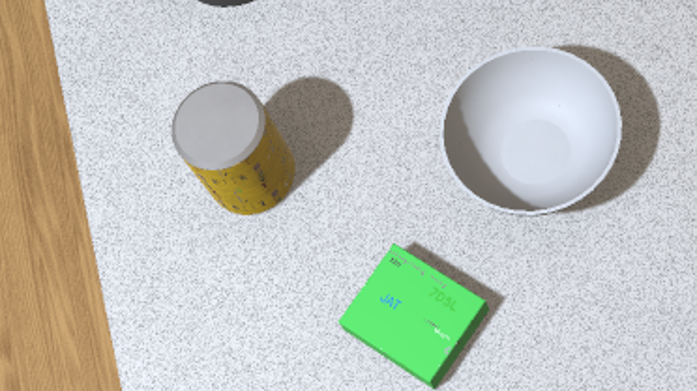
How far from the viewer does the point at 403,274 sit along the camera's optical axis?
1265 millimetres

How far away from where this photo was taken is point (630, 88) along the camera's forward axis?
1309 millimetres

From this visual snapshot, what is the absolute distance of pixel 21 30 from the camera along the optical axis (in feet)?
8.081

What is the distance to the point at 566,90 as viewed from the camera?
1.298 metres

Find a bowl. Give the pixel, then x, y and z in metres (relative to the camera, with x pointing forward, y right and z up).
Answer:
(531, 131), at (1.309, 0.147, 0.051)

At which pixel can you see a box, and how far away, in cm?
[415,315], 125.1 cm

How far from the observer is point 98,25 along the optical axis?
1.428m

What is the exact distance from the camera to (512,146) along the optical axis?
1307 millimetres
